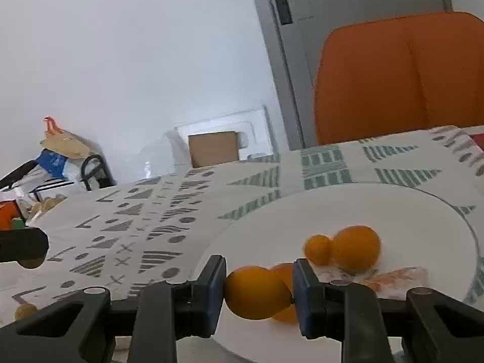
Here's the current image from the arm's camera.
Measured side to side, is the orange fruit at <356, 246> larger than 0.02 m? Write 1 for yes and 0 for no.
1
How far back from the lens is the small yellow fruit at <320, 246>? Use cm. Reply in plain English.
The small yellow fruit at <320, 246> has a depth from the camera of 29.6 cm.
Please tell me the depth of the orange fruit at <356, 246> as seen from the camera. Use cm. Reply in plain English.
Measured from the camera, the orange fruit at <356, 246> is 26.9 cm away.
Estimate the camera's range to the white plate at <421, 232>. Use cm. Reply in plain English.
In this image, the depth of the white plate at <421, 232> is roughly 27.6 cm.
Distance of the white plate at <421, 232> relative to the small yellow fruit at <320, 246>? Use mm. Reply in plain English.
The distance separating the small yellow fruit at <320, 246> and the white plate at <421, 232> is roughly 82 mm.
